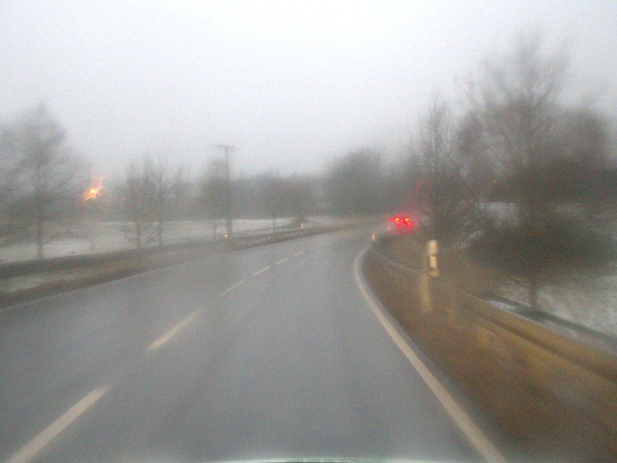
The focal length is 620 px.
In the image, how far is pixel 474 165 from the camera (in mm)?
19980

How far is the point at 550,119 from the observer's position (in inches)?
718

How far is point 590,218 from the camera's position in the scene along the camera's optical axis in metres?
17.3

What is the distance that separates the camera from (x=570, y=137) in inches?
700

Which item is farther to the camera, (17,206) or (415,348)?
(17,206)

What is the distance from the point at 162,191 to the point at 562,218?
24.7 m

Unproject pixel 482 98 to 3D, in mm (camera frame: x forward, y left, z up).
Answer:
(18291, -5101, 3710)

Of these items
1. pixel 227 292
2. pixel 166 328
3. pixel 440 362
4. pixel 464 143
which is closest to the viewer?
pixel 440 362

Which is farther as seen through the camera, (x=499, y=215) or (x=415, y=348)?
(x=499, y=215)

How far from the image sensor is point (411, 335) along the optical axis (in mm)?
9632

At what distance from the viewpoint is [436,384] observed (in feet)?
21.2

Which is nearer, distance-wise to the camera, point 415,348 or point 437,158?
point 415,348

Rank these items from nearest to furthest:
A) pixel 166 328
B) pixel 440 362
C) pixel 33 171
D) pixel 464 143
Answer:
pixel 440 362, pixel 166 328, pixel 464 143, pixel 33 171

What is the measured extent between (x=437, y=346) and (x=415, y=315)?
9.84ft

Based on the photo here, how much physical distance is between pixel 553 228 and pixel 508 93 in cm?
404

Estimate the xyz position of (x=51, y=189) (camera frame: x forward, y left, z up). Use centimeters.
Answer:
(5358, 2214, 343)

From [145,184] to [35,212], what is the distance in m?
14.1

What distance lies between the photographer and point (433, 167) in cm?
3578

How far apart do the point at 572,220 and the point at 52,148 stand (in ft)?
154

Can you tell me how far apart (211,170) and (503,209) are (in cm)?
3428

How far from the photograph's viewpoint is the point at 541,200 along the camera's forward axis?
17.6m

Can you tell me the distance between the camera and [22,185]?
2059 cm

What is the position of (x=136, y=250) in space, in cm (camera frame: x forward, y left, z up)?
(3521, 973, -103)
